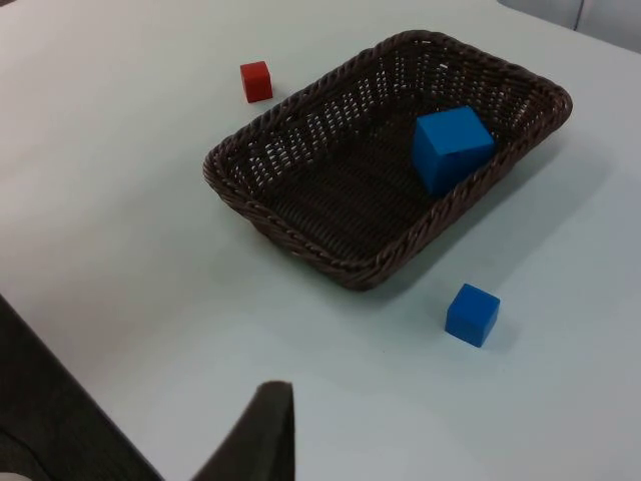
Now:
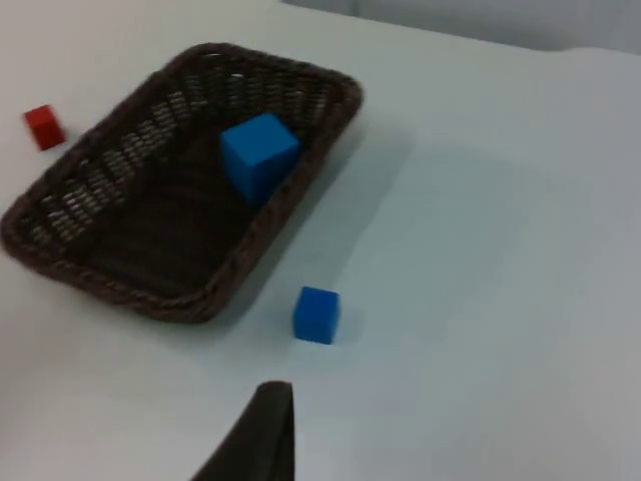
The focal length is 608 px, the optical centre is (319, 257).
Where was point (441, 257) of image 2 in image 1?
[615, 291]
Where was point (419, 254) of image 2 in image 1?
[591, 282]
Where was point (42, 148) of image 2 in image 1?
[251, 100]
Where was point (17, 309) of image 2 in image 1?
[202, 235]
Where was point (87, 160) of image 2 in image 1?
[292, 118]
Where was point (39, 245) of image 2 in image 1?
[237, 182]
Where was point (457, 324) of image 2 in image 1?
[617, 362]
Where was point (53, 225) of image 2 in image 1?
[251, 169]
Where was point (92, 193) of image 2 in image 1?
[288, 149]
